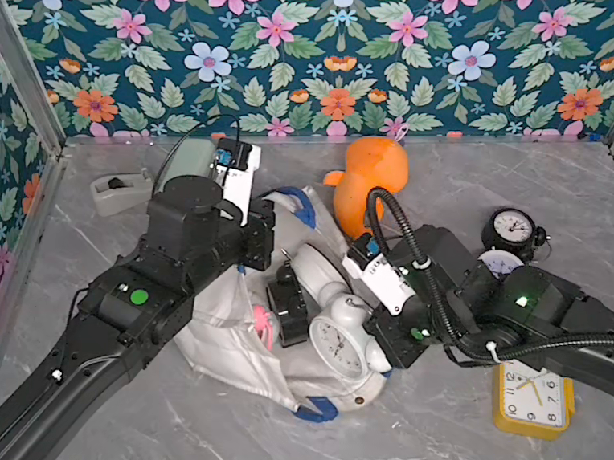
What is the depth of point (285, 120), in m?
1.236
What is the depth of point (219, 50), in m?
1.097
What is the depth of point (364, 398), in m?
0.861
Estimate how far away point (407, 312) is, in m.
0.651
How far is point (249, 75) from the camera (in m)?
1.149
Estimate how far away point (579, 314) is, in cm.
50.9
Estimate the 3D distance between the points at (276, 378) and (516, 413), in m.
0.364
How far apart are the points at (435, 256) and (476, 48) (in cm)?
66.9
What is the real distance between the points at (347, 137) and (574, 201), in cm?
46.4
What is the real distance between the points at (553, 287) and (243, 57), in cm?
76.6
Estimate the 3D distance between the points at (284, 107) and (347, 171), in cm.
20.6
